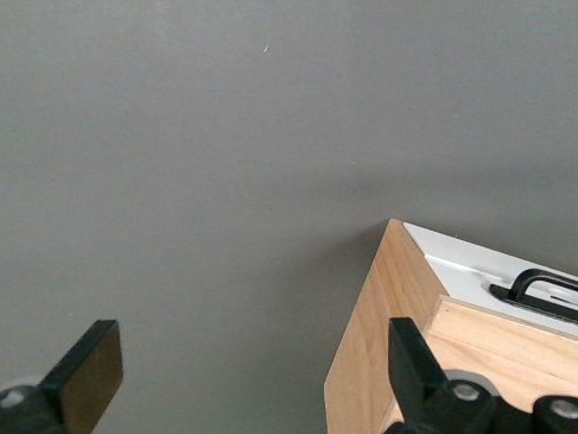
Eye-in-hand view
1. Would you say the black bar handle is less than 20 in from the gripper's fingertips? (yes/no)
yes
